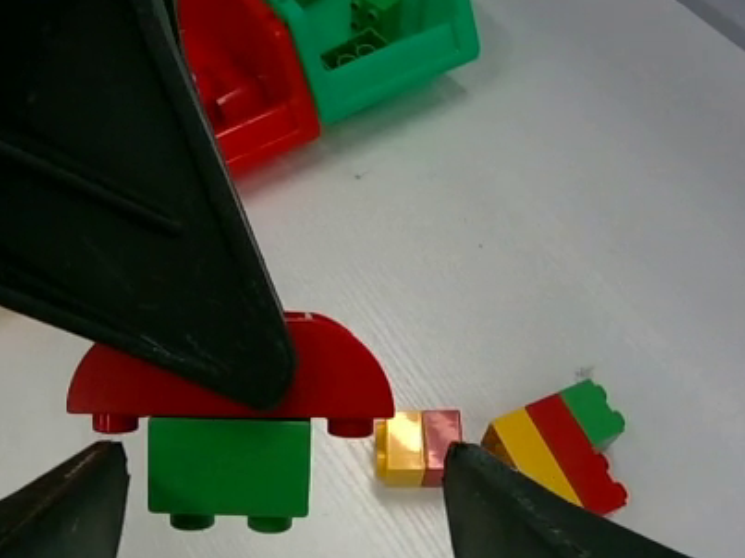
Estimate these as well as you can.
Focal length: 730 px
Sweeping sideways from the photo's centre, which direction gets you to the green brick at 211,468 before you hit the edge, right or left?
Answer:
left
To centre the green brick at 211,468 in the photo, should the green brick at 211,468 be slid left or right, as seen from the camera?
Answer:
right
